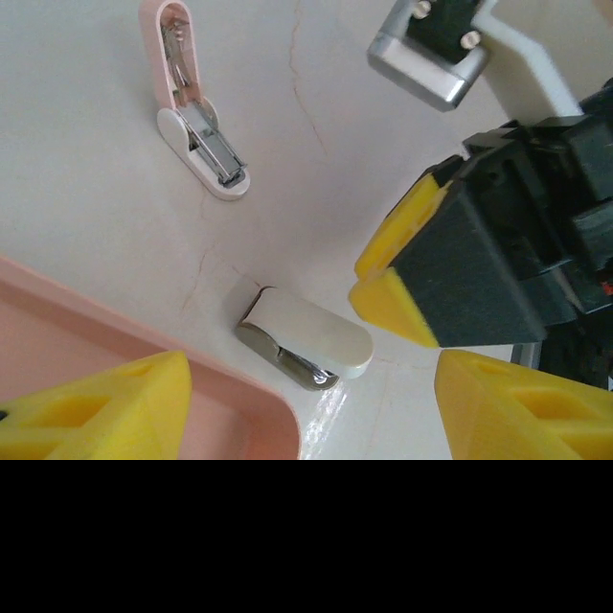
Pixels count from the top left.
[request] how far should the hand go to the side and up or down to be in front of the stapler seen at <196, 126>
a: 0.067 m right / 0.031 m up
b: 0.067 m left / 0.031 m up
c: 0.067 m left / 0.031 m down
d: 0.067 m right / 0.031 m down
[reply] b: 0.067 m left / 0.031 m up
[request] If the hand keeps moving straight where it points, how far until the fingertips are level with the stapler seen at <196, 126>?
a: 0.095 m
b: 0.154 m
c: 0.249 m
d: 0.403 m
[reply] b: 0.154 m
